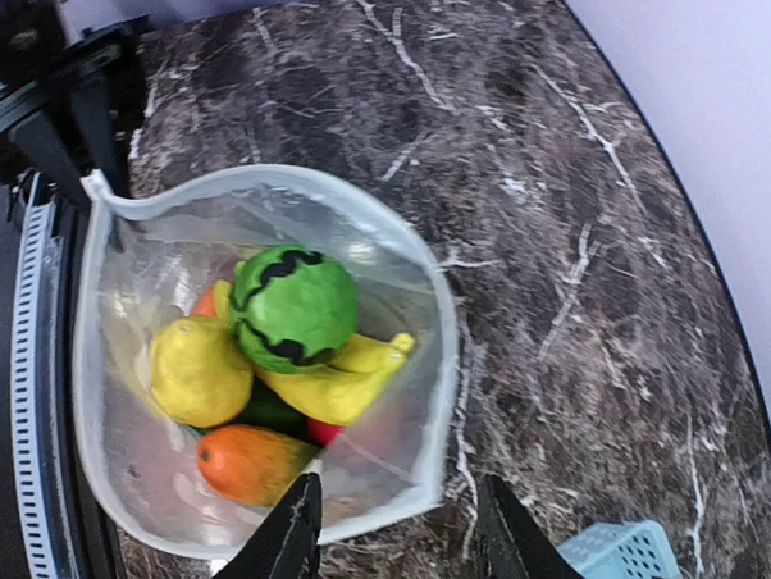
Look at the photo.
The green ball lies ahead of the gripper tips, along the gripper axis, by 4.6 in.
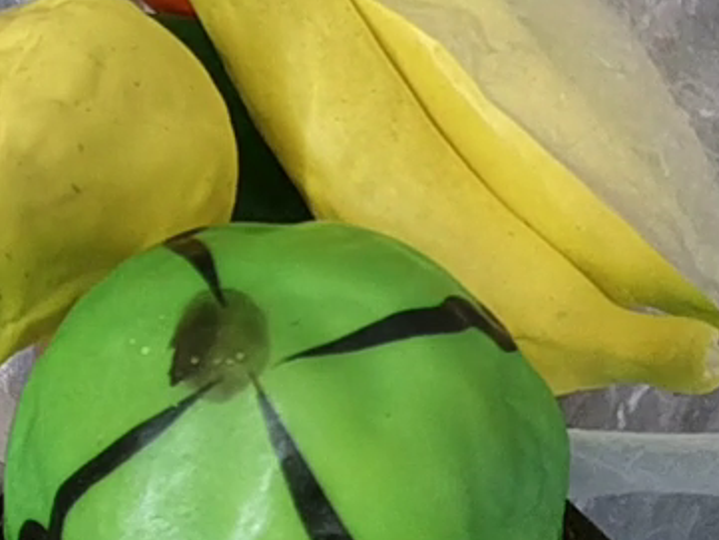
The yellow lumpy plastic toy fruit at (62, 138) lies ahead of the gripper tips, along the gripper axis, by 1.2 in.
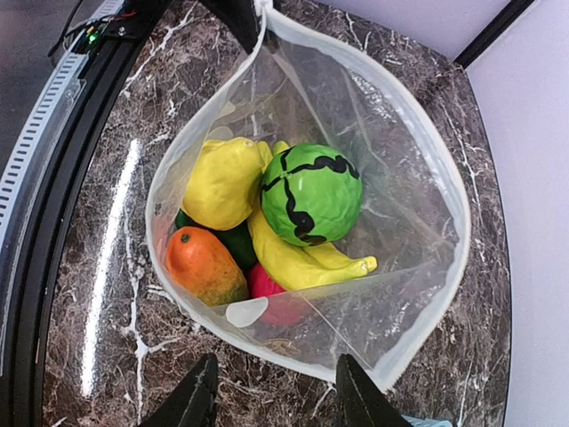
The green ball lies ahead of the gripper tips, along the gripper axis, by 4.9 in.
